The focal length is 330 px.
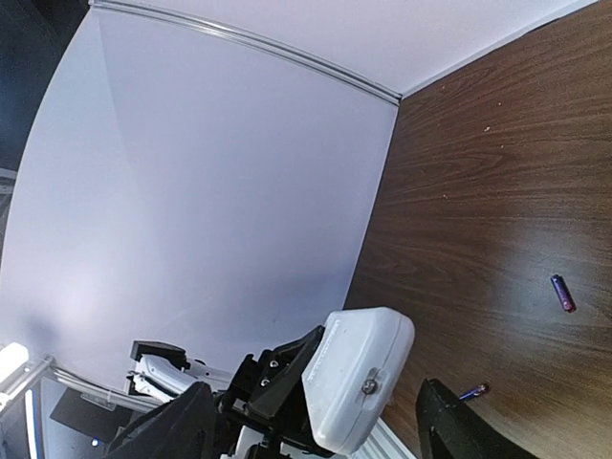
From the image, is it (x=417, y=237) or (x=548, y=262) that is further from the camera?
(x=417, y=237)

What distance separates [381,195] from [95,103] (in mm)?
774

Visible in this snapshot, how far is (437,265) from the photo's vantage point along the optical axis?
50.5cm

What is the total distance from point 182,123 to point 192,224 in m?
0.252

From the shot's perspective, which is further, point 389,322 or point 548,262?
point 548,262

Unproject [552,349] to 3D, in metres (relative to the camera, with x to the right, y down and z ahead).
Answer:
(0.260, 0.131, 0.264)

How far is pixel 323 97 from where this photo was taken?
32.72 inches

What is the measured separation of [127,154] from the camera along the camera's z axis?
27.59 inches

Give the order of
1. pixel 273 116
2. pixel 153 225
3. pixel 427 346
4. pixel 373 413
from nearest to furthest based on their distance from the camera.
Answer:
pixel 373 413, pixel 427 346, pixel 153 225, pixel 273 116

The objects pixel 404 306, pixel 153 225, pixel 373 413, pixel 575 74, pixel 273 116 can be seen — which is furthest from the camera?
pixel 273 116

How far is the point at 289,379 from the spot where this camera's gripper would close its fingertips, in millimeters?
125

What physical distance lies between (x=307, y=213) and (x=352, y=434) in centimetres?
73.9

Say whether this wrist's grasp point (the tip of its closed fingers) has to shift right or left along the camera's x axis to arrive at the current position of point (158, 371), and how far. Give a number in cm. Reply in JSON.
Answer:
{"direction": "left", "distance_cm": 22.1}

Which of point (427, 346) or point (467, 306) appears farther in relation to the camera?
point (427, 346)

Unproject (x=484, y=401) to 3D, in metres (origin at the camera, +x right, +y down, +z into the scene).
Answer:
(0.216, 0.215, 0.323)

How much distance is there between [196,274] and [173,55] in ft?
1.879

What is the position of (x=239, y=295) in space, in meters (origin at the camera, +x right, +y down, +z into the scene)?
(-0.176, 0.168, 0.784)

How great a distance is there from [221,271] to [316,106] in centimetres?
49.2

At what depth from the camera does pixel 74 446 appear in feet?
9.393

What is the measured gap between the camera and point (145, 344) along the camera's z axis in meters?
0.458

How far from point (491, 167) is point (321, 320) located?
22.85 inches

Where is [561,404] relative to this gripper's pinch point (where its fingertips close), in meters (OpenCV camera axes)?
(0.254, 0.126, 0.133)

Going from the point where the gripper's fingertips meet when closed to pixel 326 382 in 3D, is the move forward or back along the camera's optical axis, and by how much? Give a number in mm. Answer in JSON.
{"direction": "forward", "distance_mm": 26}

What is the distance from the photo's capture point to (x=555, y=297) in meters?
0.282

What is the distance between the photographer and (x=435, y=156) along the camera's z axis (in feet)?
1.967

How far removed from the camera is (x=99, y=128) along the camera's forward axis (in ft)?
2.218

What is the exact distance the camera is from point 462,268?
447mm
